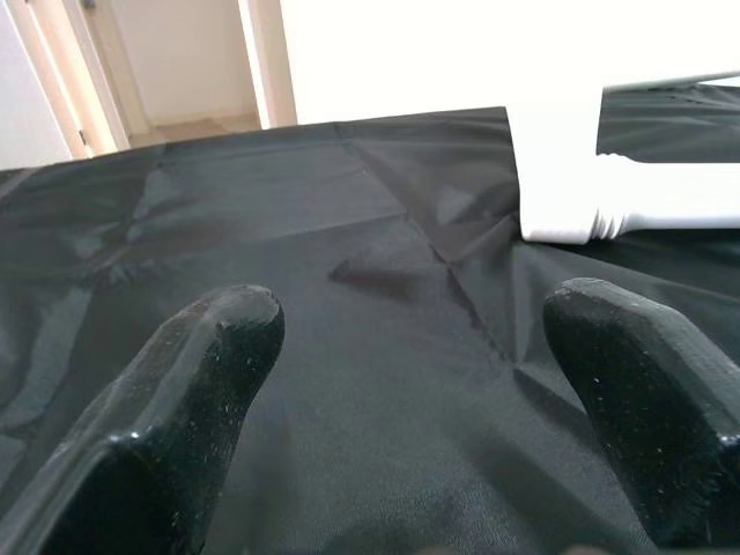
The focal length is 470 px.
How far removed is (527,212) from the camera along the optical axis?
11.26 inches

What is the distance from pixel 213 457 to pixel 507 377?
140 millimetres

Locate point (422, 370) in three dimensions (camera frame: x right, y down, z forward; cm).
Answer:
(2.0, 3.7, 19.8)

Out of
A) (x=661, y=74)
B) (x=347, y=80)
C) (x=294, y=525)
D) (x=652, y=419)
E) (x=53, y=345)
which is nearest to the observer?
(x=652, y=419)

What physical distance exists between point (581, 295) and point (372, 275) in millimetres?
184

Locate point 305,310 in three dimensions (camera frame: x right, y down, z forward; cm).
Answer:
(-3.6, 1.5, 24.5)

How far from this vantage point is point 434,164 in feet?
1.420

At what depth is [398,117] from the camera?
0.586 metres

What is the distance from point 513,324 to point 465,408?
0.059 m

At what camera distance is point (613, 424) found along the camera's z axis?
0.261ft

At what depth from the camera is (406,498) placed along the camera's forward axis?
15.1 centimetres

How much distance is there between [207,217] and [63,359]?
0.526 ft

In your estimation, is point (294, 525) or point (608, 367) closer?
point (608, 367)

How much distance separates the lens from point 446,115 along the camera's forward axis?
58.1 cm

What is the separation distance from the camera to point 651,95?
658 mm

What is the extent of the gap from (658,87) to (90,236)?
737mm

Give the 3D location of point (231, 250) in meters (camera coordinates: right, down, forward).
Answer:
(-0.096, -0.021, 0.312)

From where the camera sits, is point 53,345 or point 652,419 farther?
point 53,345

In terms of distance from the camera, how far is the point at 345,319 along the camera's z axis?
0.234m

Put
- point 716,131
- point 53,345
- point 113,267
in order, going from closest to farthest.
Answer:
point 53,345, point 113,267, point 716,131

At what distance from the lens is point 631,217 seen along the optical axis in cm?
27.3

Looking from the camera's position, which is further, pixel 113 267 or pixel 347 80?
pixel 347 80

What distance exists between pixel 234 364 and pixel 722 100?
764 millimetres
